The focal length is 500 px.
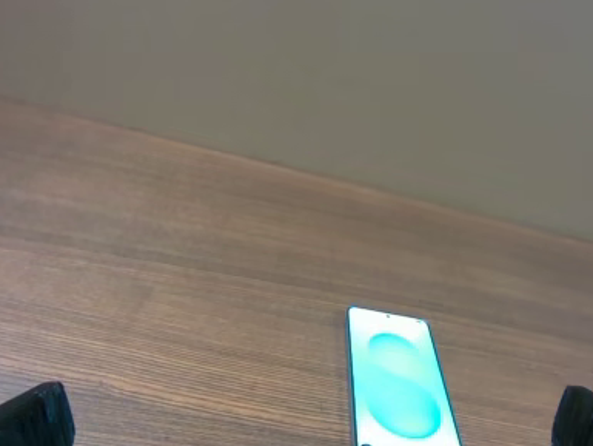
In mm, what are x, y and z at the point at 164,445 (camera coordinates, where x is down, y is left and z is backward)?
(120, 71, -270)

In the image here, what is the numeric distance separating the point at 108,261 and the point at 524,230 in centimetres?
50.6

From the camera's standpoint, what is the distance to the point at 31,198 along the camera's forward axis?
444mm

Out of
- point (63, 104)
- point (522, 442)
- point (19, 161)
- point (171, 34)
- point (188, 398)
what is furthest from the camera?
point (63, 104)

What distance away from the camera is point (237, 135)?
613mm

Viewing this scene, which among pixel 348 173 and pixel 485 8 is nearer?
pixel 485 8

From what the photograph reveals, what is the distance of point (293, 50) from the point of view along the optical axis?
55.9 centimetres

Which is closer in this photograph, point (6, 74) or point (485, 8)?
point (485, 8)

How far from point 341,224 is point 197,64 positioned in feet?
0.802

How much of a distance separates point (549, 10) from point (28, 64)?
22.81 inches

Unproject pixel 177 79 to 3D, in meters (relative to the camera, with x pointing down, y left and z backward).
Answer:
(-0.164, 0.135, -0.584)

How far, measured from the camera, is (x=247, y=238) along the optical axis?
0.467 m

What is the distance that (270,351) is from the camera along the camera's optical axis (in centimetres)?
34.8

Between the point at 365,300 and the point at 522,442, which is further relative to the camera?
the point at 365,300

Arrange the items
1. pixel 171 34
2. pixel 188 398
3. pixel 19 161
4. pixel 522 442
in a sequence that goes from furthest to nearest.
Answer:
pixel 171 34
pixel 19 161
pixel 522 442
pixel 188 398

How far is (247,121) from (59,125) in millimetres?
212

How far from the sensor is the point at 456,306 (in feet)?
1.469

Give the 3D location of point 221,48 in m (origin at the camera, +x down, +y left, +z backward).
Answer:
(-0.193, 0.083, -0.564)

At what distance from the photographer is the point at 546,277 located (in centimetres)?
54.0

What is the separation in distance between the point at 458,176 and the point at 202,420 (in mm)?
453

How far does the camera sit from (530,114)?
574 mm

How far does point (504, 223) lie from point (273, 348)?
1.367 feet

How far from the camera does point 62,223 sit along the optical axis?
16.66 inches
